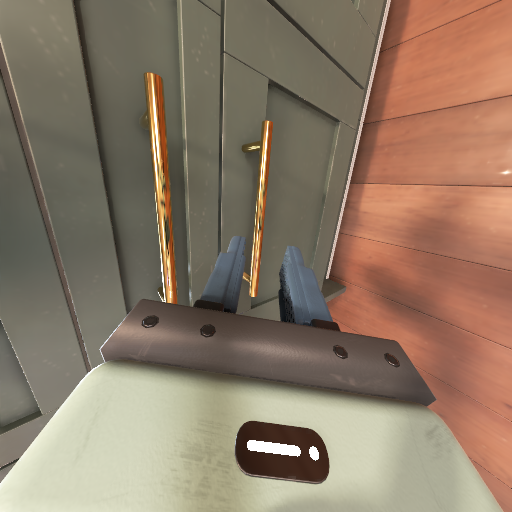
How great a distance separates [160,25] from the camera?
15.3 cm

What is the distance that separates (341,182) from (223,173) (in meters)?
0.273

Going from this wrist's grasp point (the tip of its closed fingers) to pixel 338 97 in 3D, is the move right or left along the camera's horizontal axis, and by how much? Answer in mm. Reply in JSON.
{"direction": "right", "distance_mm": 126}

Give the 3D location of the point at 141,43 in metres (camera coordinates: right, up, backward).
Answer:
(-0.091, 0.169, -0.149)

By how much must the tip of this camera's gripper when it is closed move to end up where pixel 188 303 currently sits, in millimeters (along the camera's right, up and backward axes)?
(-95, -63, -95)

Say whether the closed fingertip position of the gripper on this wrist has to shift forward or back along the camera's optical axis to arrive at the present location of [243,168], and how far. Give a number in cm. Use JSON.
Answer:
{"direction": "forward", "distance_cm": 7.8}

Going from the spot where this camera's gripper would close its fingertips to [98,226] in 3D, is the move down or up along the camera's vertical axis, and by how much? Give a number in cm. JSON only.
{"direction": "up", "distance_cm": 2.5}

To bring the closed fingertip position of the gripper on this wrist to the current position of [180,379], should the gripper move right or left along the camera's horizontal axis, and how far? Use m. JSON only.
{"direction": "left", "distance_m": 0.024}

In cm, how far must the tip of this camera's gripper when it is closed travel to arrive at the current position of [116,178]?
14.6

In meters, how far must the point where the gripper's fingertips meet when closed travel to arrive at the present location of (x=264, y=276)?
0.179

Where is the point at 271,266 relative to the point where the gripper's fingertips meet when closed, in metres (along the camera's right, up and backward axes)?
(0.022, -0.019, -0.179)

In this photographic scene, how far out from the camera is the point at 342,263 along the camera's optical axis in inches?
22.62

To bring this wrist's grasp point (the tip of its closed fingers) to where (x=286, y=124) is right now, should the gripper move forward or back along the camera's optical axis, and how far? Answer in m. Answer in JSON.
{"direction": "forward", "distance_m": 0.108}

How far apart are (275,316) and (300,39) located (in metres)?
0.411

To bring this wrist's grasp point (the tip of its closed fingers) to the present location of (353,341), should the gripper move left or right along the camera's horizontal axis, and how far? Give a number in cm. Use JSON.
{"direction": "right", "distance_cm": 2.8}

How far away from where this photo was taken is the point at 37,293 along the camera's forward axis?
0.488 ft

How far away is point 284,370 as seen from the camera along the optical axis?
5.2 centimetres

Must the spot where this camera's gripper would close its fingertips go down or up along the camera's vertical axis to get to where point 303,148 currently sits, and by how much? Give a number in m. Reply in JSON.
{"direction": "up", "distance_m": 0.170}

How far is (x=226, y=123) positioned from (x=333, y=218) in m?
0.289

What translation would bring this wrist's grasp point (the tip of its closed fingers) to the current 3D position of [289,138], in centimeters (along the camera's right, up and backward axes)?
(4.3, 17.1, -11.9)
